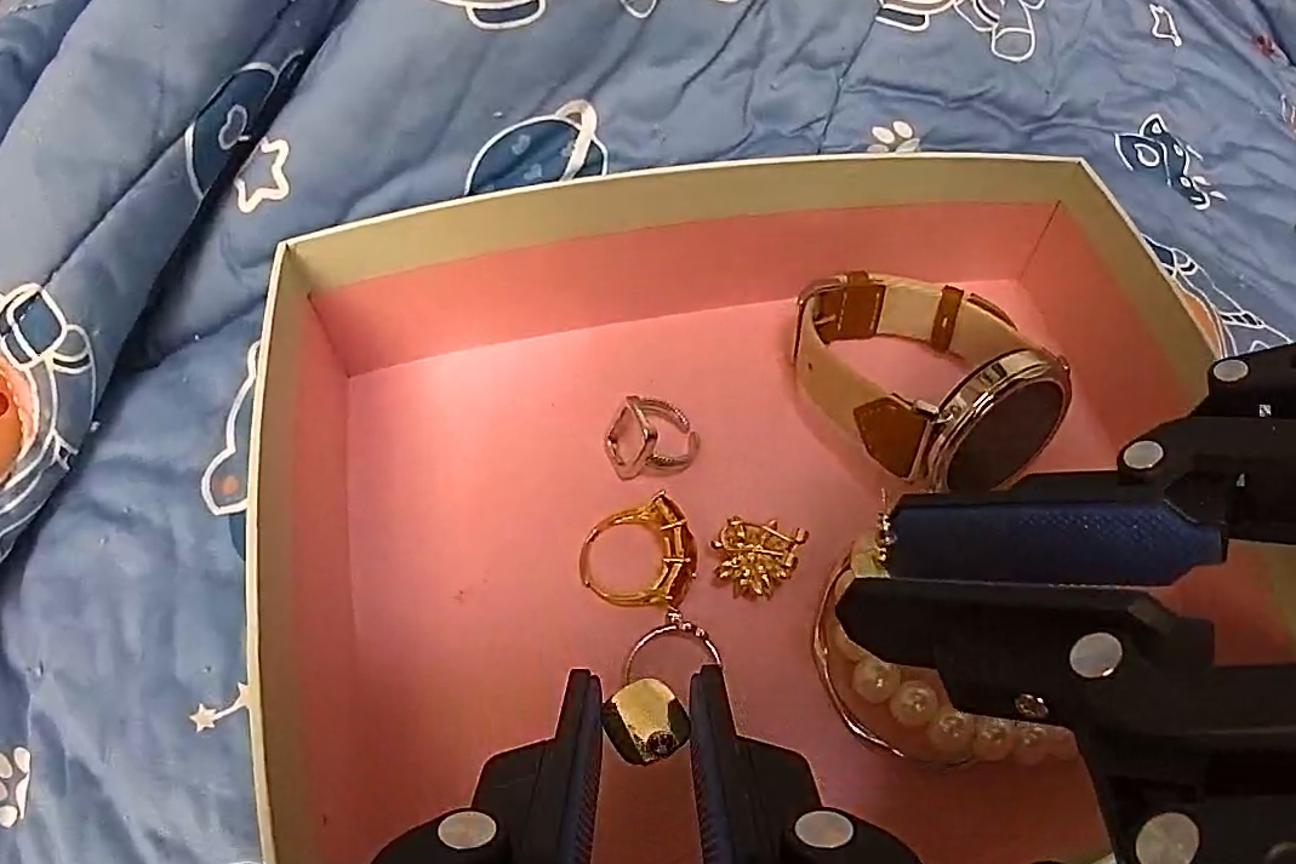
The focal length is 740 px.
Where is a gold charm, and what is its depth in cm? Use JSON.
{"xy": [755, 553], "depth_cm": 15.4}
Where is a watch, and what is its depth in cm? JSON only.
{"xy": [964, 444], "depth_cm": 14.0}
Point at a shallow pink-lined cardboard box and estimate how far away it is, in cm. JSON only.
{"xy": [452, 356], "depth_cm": 17.8}
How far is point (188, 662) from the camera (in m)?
0.137
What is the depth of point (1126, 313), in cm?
15.5
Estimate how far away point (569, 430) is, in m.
0.169
